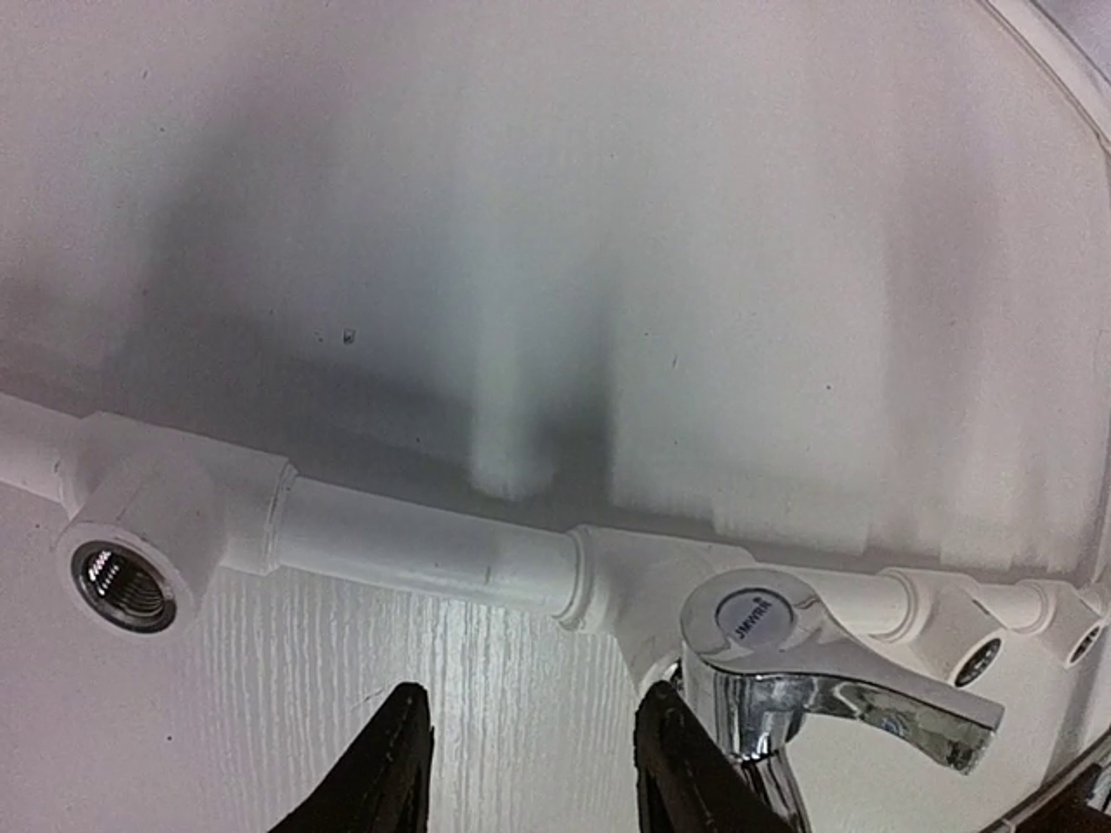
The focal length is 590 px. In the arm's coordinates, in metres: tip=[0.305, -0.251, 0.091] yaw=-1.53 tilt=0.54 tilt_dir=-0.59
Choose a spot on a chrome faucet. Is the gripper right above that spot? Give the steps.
Chrome faucet: at (816, 686)
Spot straight below the gripper: (463, 592)
Gap right in the image ≈ 0.044 m
Gap up in the image ≈ 0.002 m
Image right, in the arm's axes = (cos(yaw), sin(yaw)) = (cos(-1.53), sin(-1.53)) = (0.041, -0.999)
Image up, in the arm's axes = (-sin(yaw), cos(yaw)) = (0.999, 0.041)
Move = gap right * image right + gap up * image up = 0.044 * (0.041, -0.999) + 0.002 * (0.999, 0.041) = (0.004, -0.044) m
Goal = tip + move = (0.305, -0.251) + (0.004, -0.044) = (0.309, -0.295) m
Length of the move = sqrt(0.004^2 + (-0.044)^2) = 0.044 m
Lined up (within 0.02 m)? 0.044 >= 0.02, so no
